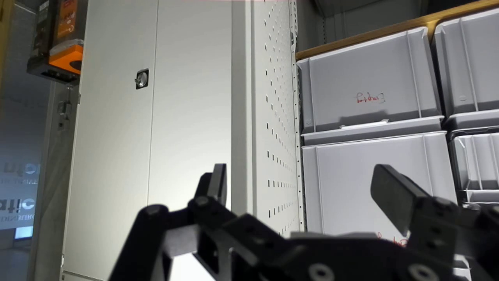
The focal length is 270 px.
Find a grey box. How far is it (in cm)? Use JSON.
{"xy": [369, 84], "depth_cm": 81.6}
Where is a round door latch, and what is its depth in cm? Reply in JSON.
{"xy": [142, 74], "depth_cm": 131.6}
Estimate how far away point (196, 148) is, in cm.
108.2
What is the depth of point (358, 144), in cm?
80.8
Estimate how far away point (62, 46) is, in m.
1.725
